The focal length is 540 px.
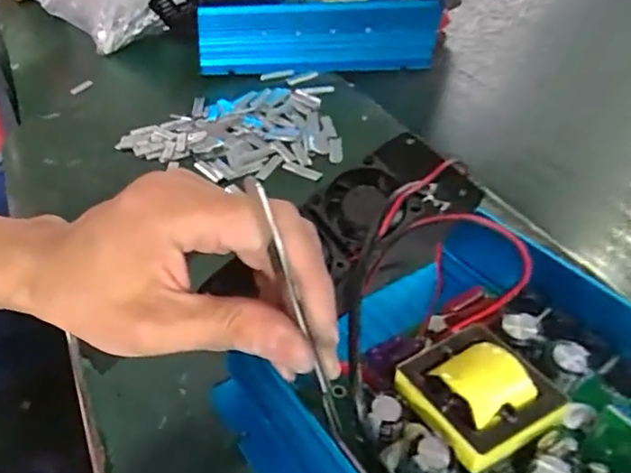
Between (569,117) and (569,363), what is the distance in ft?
2.518

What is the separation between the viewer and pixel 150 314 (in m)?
0.193

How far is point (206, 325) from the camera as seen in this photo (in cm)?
19.6

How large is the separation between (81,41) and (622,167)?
804 millimetres

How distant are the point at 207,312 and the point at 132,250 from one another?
0.119ft

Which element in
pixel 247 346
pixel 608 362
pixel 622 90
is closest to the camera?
pixel 247 346

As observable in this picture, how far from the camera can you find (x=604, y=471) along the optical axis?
21.8cm

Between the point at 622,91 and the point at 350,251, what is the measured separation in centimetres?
76.1

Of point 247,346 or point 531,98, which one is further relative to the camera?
point 531,98

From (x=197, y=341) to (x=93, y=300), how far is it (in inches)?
1.72

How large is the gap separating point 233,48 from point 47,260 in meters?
0.358

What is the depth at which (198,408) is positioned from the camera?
0.859 ft

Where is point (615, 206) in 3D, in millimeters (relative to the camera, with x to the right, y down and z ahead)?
(445, -44, 970)

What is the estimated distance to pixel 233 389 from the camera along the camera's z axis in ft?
0.873

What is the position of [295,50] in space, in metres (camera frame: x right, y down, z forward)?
(-0.025, -0.173, 0.521)

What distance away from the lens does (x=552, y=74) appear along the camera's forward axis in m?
0.879

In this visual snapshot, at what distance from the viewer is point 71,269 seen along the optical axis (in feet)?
0.657

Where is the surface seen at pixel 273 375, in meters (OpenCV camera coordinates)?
(-0.018, 0.055, 0.214)

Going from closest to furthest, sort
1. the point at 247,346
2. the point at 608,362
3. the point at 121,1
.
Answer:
the point at 247,346 < the point at 608,362 < the point at 121,1

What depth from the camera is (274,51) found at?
1.708ft

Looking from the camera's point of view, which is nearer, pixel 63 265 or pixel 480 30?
pixel 63 265

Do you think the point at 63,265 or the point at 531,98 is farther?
the point at 531,98

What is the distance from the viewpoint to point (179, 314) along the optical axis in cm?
19.6
